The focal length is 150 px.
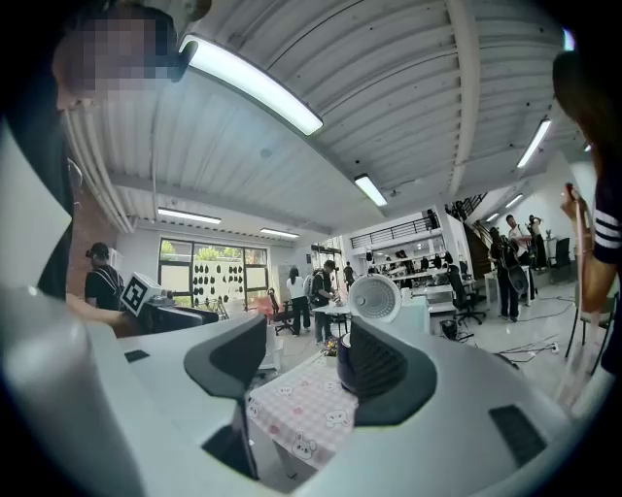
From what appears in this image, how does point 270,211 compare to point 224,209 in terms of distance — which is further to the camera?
point 270,211

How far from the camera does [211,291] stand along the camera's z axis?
150.89 inches

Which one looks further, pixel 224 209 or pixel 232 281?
pixel 232 281

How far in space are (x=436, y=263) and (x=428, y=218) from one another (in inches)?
72.67

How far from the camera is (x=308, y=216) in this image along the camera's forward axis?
12.638 feet

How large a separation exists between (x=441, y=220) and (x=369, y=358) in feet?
14.101

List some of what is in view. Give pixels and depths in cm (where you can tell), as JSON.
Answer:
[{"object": "desk", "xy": [297, 402]}, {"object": "dark cooker", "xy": [343, 367], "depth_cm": 46.5}]

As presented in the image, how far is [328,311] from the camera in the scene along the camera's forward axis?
7.048 ft

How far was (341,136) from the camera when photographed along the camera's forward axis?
1577 mm

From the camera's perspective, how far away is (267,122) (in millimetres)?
1277

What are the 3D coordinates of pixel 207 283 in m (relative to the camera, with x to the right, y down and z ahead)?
(-3.081, 1.142, 3.811)

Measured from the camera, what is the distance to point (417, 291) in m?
2.851

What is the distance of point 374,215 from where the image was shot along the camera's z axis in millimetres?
3929

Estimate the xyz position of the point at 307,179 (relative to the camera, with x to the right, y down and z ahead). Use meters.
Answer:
(-0.039, -1.142, 2.357)

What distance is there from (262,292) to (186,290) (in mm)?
2438

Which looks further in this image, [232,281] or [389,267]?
[232,281]

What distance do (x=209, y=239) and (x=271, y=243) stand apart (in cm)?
215.8

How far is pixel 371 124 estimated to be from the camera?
4.559ft
